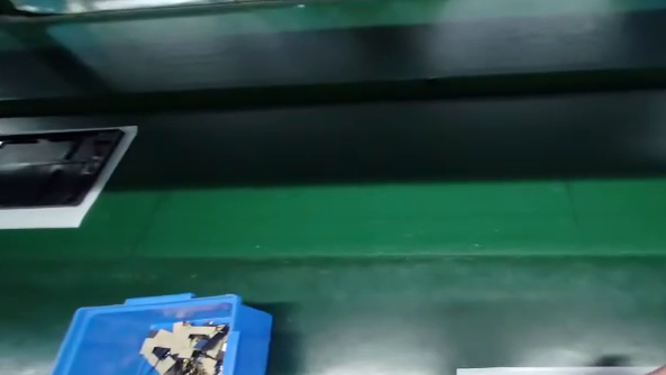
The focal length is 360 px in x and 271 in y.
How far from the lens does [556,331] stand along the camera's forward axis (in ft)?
0.744

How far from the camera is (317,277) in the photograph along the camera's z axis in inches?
13.11

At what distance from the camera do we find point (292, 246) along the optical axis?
370 mm

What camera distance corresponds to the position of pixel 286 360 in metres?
0.280

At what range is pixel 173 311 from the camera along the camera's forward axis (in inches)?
13.50

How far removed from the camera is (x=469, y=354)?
0.234 metres

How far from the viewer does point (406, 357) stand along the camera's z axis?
0.820 feet

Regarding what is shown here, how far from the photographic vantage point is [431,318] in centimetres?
26.7

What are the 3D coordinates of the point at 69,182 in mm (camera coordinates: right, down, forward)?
(-309, 3, 538)

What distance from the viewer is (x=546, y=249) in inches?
11.15
